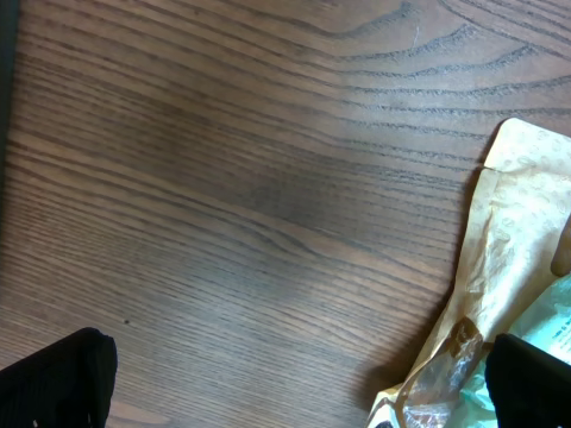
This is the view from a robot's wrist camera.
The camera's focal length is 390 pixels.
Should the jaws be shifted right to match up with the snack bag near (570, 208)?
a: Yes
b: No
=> a
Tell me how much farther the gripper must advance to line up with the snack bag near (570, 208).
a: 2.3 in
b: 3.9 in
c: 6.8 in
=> b
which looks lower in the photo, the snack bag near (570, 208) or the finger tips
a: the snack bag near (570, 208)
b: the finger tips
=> b
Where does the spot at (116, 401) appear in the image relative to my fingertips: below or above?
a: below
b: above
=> a
